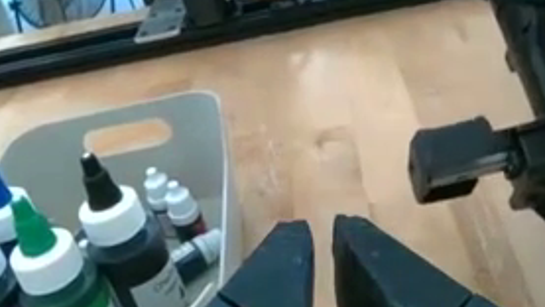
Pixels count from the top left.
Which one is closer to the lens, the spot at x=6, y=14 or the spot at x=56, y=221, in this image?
the spot at x=56, y=221
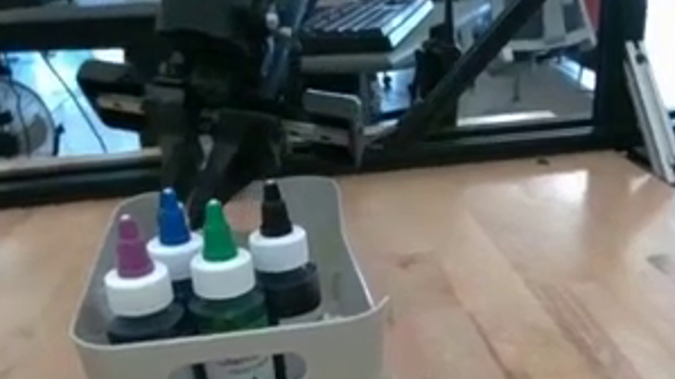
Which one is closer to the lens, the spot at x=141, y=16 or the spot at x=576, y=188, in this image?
the spot at x=576, y=188
